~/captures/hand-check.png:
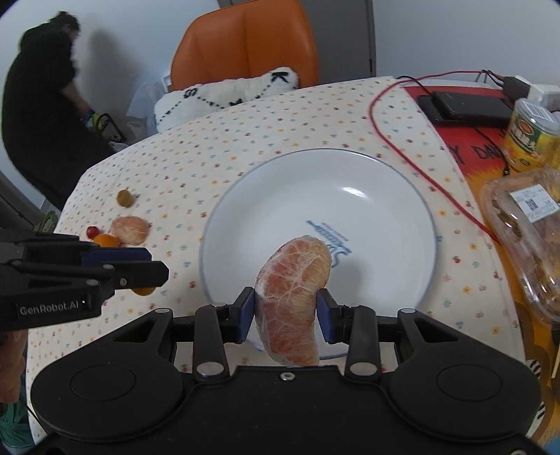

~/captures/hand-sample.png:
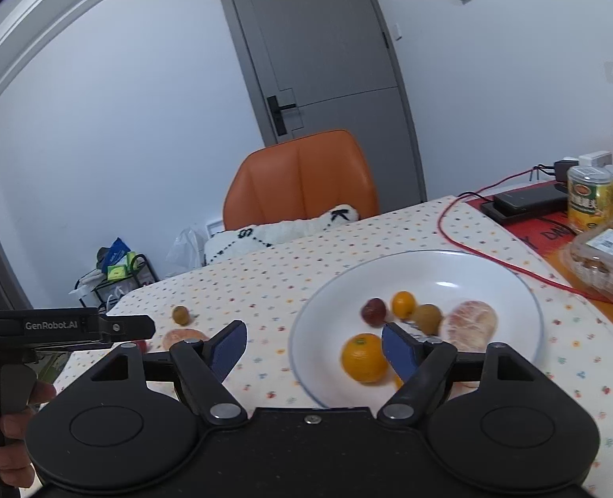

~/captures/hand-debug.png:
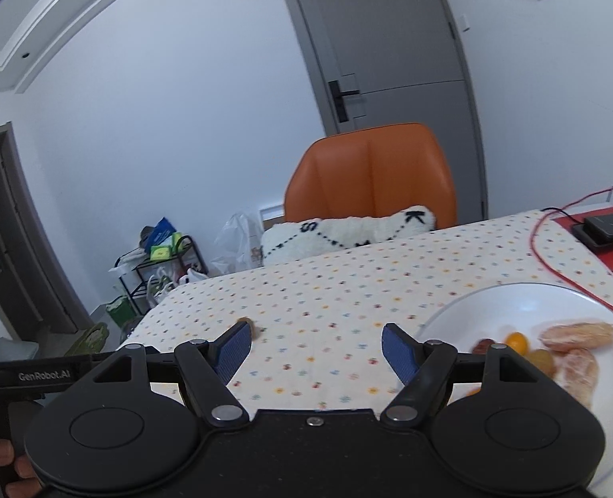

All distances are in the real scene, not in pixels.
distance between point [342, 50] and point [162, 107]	110.5 centimeters.
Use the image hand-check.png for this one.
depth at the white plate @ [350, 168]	25.6 centimeters.
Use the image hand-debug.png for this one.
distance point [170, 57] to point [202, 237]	118.9 centimeters.
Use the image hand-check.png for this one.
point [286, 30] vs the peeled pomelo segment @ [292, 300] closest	The peeled pomelo segment @ [292, 300].
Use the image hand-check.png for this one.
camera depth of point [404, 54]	101.7 centimeters.
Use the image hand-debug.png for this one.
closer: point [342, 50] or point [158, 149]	Point [342, 50].
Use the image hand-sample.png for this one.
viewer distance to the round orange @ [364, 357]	20.0 centimeters.
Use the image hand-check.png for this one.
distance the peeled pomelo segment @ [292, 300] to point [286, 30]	65.4 centimeters.
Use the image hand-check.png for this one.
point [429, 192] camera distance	25.3 centimeters.
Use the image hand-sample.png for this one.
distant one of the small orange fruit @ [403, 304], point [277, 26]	Point [277, 26].
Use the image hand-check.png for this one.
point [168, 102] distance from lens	66.3 centimeters.
